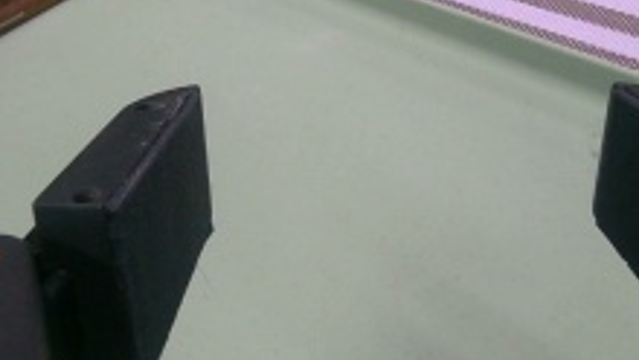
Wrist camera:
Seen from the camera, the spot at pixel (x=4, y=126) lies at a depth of 27.3 cm.
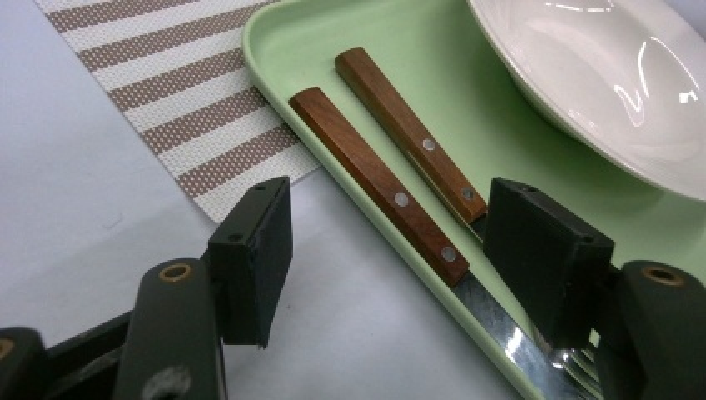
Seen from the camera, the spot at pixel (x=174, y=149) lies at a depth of 13.7 cm.
